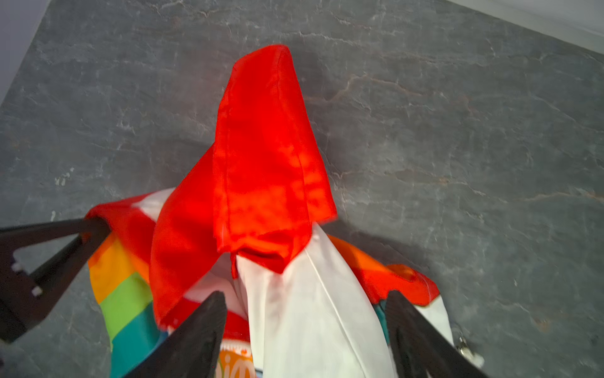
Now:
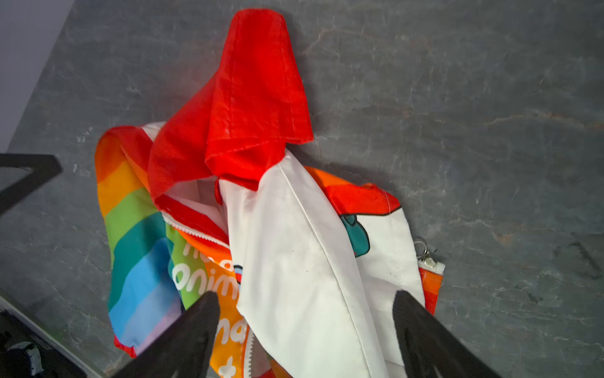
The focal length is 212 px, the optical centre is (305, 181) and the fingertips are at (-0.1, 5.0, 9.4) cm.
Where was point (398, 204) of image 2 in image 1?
[437, 291]
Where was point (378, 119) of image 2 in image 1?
[413, 185]
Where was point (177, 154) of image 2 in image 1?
[183, 242]
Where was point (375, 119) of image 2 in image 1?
[409, 185]
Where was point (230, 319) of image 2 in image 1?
out of view
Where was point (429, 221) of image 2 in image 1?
[465, 303]
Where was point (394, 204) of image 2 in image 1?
[434, 293]
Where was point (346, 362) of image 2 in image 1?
out of view
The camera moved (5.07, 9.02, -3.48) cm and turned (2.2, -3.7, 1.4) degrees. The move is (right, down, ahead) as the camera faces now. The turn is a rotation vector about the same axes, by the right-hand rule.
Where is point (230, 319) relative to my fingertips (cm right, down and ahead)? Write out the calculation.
Match in image 1: out of view, so can't triangulate
Depth by eye ≈ 23.5 cm
Right of the camera ≈ -8.4 cm
Down from the camera ≈ 14.3 cm
Offset = (right, down, depth) − fingertips = (-8.4, 14.3, 23.5) − (-0.1, 5.0, 9.4) = (-8.3, 9.3, 14.1) cm
Would the fingertips close on that exact spot? no
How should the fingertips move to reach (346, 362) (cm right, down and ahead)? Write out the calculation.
Match in image 1: out of view, so can't triangulate
Depth by eye ≈ 20.4 cm
Right of the camera ≈ 4.0 cm
Down from the camera ≈ 16.3 cm
Offset = (right, down, depth) − fingertips = (4.0, 16.3, 20.4) − (-0.1, 5.0, 9.4) = (4.1, 11.3, 11.0) cm
Would the fingertips close on that exact spot? no
